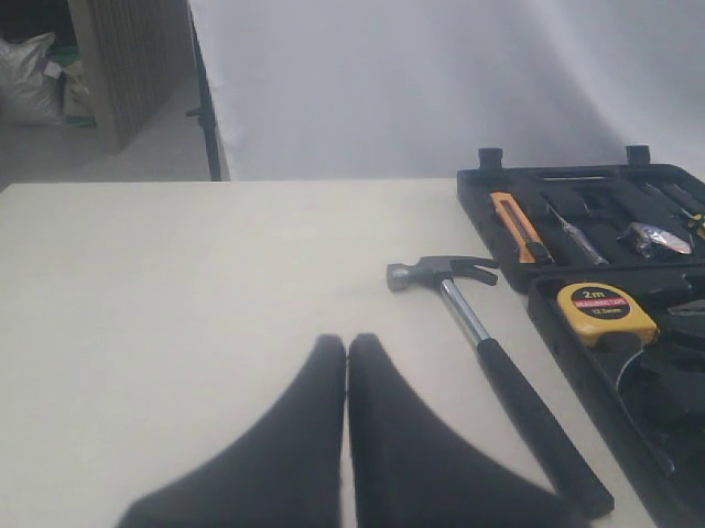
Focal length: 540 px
between the spot at x=260, y=350 and the spot at x=419, y=135 which is further from camera
Answer in a sentence. -> Of the pair the spot at x=260, y=350 and the spot at x=419, y=135, the one farther out is the spot at x=419, y=135.
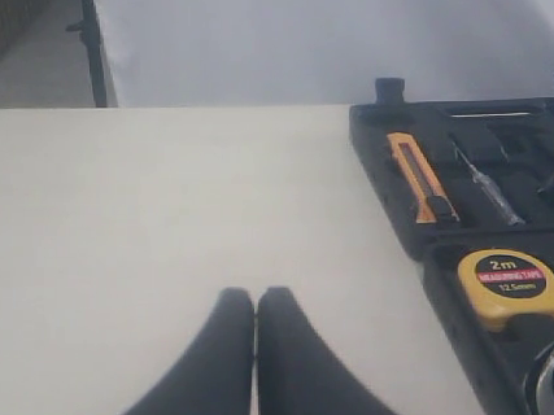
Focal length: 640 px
between the spot at x=378, y=313 and the spot at x=297, y=79 which is further from camera
Answer in a sentence. -> Of the pair the spot at x=378, y=313 and the spot at x=297, y=79, the one farther out is the spot at x=297, y=79.
